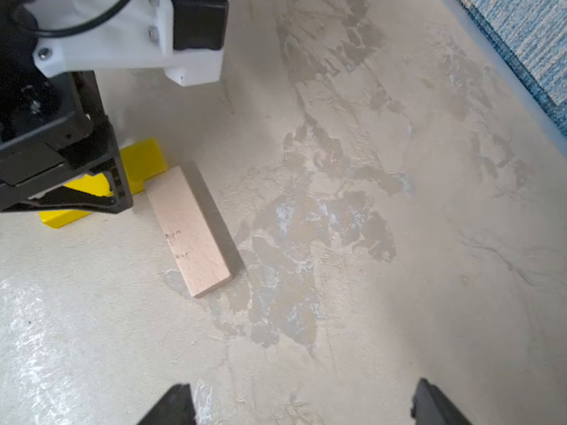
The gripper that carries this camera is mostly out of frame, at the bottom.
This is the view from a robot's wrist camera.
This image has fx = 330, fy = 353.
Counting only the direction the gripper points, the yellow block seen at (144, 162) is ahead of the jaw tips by 17.8 cm.
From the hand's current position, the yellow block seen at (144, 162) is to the left.
